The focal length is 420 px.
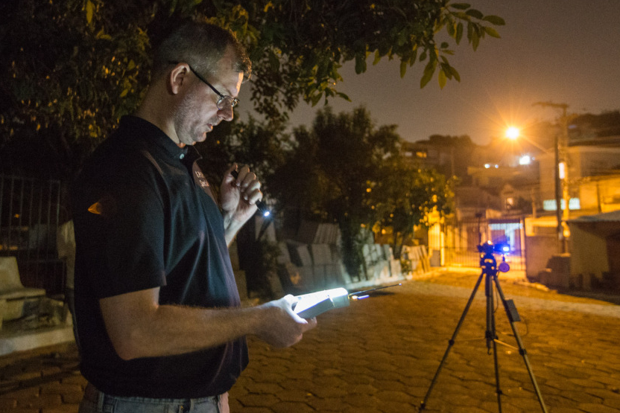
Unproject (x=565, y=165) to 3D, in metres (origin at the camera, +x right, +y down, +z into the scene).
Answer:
(19.38, -3.10, 31.62)

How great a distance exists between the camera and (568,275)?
47.8ft

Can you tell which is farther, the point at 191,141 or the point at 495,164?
the point at 495,164

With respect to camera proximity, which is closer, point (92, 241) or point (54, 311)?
point (92, 241)

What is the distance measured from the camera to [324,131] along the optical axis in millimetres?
17535

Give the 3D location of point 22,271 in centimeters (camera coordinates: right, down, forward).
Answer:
(-727, 164, 1054)

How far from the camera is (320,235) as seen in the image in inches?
562

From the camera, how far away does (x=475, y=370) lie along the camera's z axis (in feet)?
18.0

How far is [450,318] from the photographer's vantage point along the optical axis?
9223 mm

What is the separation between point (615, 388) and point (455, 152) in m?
54.5

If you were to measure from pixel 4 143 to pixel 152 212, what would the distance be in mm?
11873

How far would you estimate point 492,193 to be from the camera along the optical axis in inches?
1755

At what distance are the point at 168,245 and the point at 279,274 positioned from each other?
10.8 metres

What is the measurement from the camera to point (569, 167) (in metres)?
36.4

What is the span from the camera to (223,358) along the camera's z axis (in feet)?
4.71

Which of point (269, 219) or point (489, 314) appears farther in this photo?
point (269, 219)

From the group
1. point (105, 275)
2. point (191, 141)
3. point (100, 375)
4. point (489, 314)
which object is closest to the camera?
point (105, 275)

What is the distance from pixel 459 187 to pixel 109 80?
141 ft

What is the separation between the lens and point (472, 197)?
4423 cm

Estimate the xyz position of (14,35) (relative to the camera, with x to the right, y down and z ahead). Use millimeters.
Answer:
(-4125, -2392, 5798)

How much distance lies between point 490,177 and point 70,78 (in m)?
49.3

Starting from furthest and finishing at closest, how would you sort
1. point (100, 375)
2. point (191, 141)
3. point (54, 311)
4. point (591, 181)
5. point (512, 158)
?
point (512, 158)
point (591, 181)
point (54, 311)
point (191, 141)
point (100, 375)

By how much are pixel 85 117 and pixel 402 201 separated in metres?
13.0
